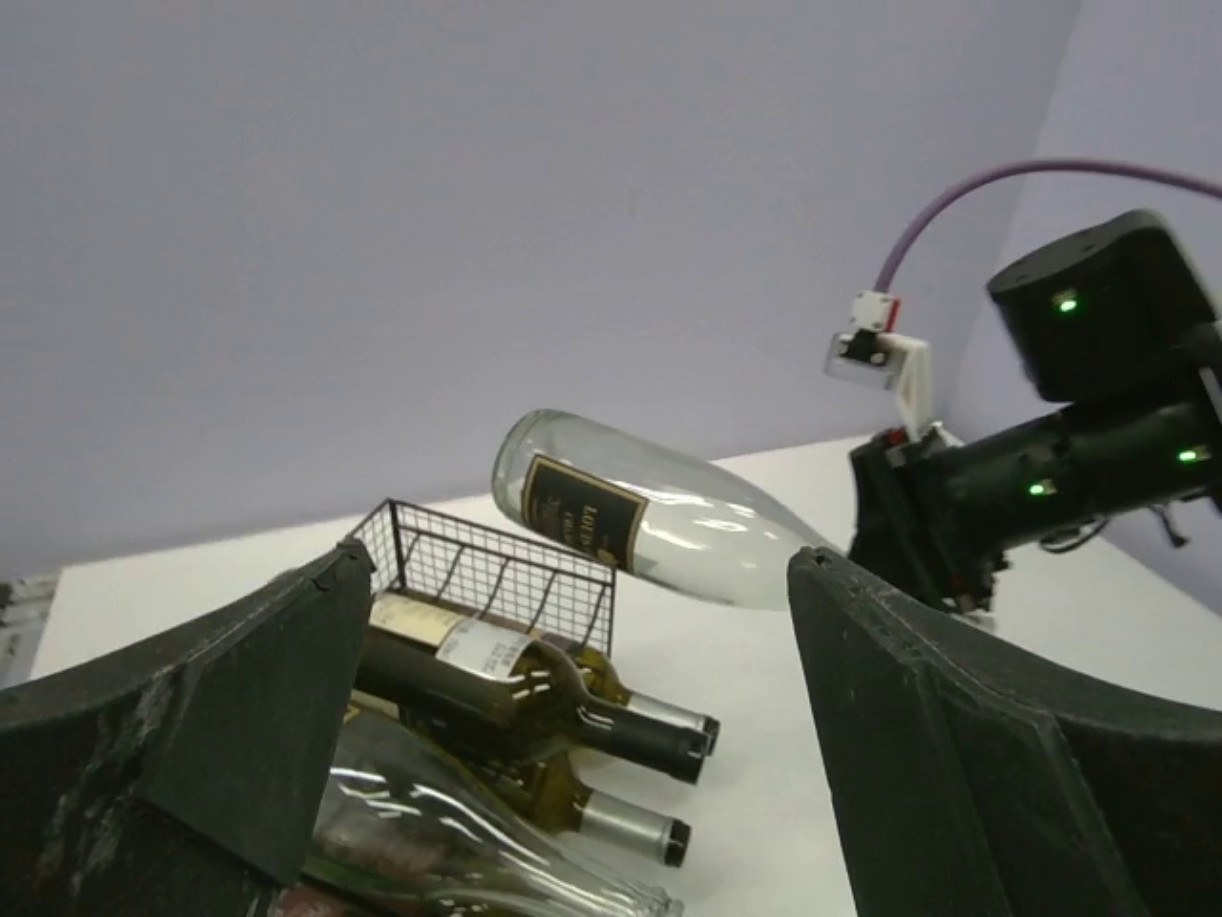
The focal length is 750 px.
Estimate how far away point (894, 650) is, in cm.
9.4
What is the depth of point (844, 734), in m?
0.12
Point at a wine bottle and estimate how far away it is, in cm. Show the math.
Pixel: (485, 686)
Edges: (513, 762), (550, 645)
Apparent size = √((550 − 513)² + (762 − 645)²) = 123 px
Real size ≈ 6.9 cm
Depth = focal length × real size / apparent size = 750 × 6.9 / 123 = 42.1 cm
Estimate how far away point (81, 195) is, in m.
0.58
